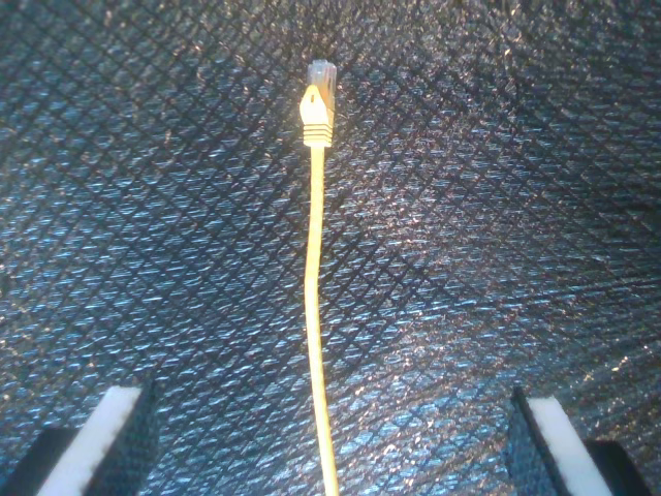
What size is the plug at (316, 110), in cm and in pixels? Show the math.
Actual size ≈ 4.0 cm
Edge pixels: (315, 147), (319, 60)
Size in the image = sqrt((319 - 315)^2 + (147 - 60)^2) = 87 px
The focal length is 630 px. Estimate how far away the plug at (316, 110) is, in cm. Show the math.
Depth = focal length * actual size / size in the image = 630 * 4.0 / 87 = 29.0 cm
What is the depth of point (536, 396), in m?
0.298
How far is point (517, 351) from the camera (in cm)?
29.8
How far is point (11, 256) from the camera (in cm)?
29.1
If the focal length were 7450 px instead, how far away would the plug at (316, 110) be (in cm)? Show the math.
Depth = focal length * actual size / size in the image = 7450 * 4.0 / 87 = 342.5 cm
